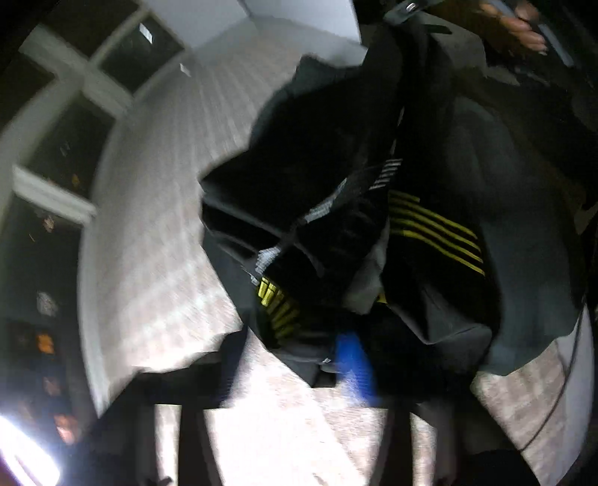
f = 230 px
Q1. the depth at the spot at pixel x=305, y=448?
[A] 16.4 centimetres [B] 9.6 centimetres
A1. A

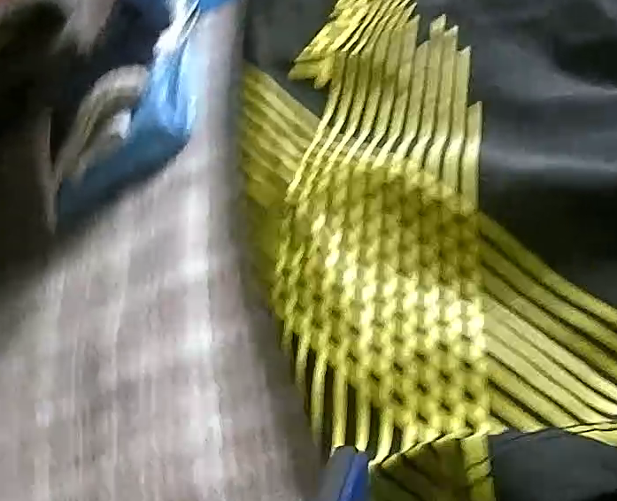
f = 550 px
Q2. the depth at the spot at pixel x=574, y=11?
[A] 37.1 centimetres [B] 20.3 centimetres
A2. B

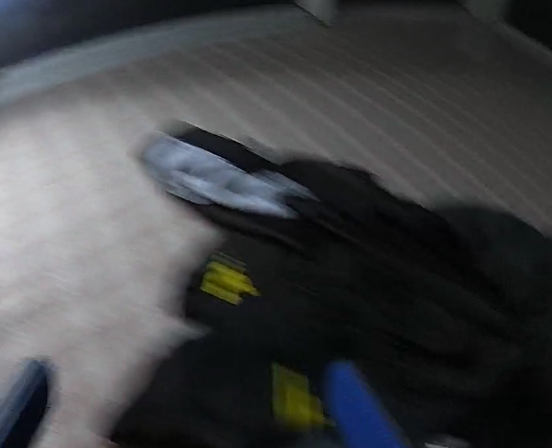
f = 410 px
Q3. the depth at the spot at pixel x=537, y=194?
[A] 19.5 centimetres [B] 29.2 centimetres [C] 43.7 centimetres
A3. C

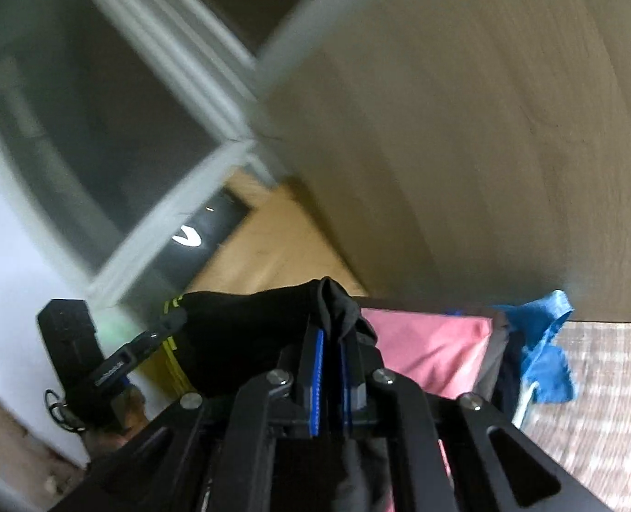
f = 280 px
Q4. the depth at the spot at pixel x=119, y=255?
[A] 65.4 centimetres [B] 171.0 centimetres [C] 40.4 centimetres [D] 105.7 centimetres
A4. C

